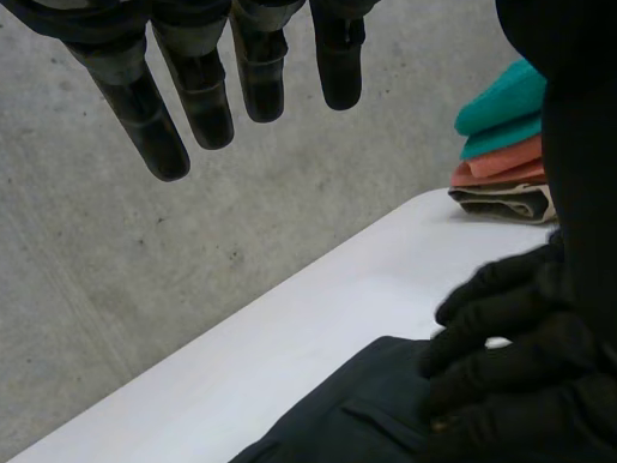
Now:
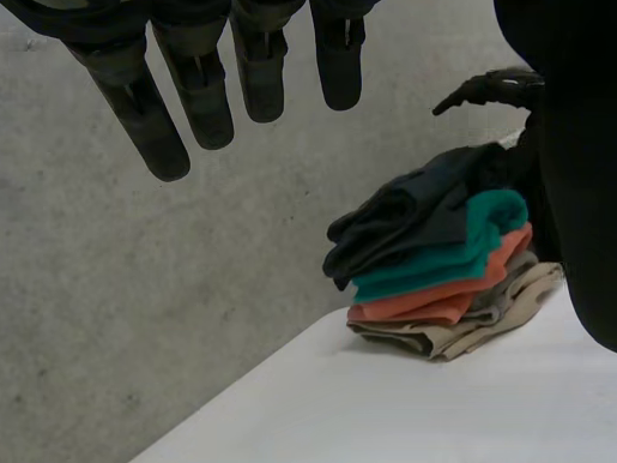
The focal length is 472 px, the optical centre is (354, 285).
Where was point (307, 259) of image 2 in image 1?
[400, 136]
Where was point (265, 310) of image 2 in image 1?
[358, 184]
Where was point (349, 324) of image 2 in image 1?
[451, 191]
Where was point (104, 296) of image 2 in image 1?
[212, 153]
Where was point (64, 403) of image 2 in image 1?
[179, 251]
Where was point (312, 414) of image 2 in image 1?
[417, 271]
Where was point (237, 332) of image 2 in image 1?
[332, 204]
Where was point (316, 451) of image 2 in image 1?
[428, 298]
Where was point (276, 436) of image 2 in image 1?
[381, 288]
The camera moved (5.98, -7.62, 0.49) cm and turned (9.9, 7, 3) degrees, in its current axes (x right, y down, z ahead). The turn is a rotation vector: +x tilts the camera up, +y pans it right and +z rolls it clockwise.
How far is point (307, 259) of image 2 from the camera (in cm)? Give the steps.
In image 1: (400, 136)
Lens distortion: small
Without the rotation = (400, 136) rotated by (-9.9, -7, -3) degrees = (336, 222)
Disparity in y = 222 - 259 = -37 px
Pixels from centre = 222 - 285 = -63 px
Depth = (focal length * move down - pixels from centre * move ahead) / disparity = (472 * (-7.62) - (-63) * 0.49) / (-37) = (-3596.64 - (-30.87)) / (-37) = -3565.77 / (-37) = 96.4 cm
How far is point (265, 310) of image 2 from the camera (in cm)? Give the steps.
In image 1: (358, 184)
Lens distortion: small
Without the rotation = (358, 184) rotated by (-9.9, -7, -3) degrees = (297, 268)
Disparity in y = 268 - 310 = -42 px
Pixels from centre = 268 - 285 = -17 px
Depth = (focal length * move down - pixels from centre * move ahead) / disparity = (472 * (-7.62) - (-17) * 0.49) / (-42) = (-3596.64 - (-8.33)) / (-42) = -3588.31 / (-42) = 85.4 cm
